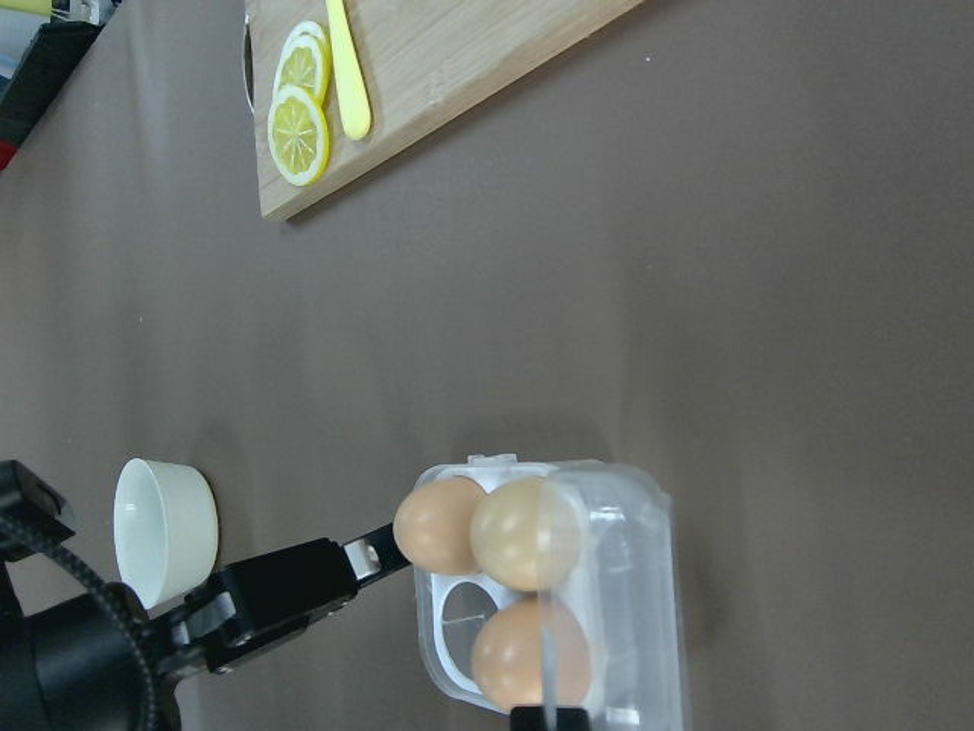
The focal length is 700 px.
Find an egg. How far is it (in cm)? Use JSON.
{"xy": [431, 526], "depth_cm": 27.9}
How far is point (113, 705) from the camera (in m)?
0.27
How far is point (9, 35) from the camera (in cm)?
104.6
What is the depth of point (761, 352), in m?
0.25
